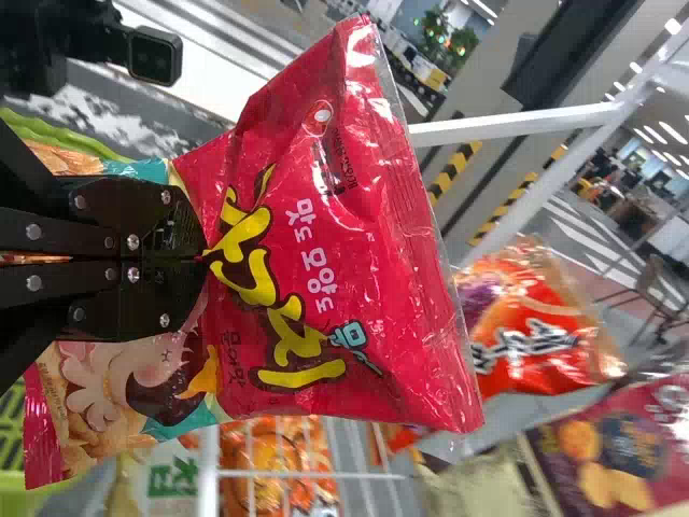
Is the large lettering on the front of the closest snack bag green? No, the large lettering on that bag is yellow.
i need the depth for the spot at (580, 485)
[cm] The depth of the spot at (580, 485) is 25.1 cm.
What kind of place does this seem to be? It looks like a large indoor office or lab space with a white wire rack of packaged snacks.
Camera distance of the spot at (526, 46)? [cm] Looking through the camera, the spot at (526, 46) is about 207.1 cm away.
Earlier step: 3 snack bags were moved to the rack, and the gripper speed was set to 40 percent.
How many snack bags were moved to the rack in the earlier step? 3 snack bags
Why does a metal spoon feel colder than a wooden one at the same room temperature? Metal conducts heat away from your hand faster than wood does.
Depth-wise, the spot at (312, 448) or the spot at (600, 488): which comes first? Between the spot at (312, 448) and the spot at (600, 488), the one more in the foreground is the spot at (600, 488).
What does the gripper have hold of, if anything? It is holding a snack bag with Korean writing on it.
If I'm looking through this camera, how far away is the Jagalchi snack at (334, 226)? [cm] In this image, the depth of the Jagalchi snack at (334, 226) is roughly 14.0 cm.
